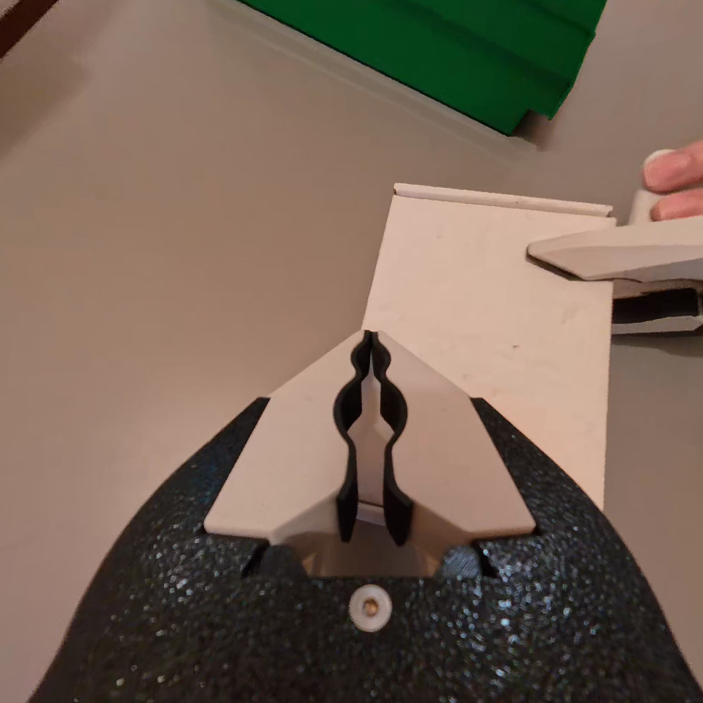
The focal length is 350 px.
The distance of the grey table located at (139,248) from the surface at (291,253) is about 9 centimetres.
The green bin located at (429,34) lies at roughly 24 centimetres from the camera.
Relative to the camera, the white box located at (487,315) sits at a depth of 15 centimetres.
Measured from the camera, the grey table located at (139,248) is 22 centimetres away.
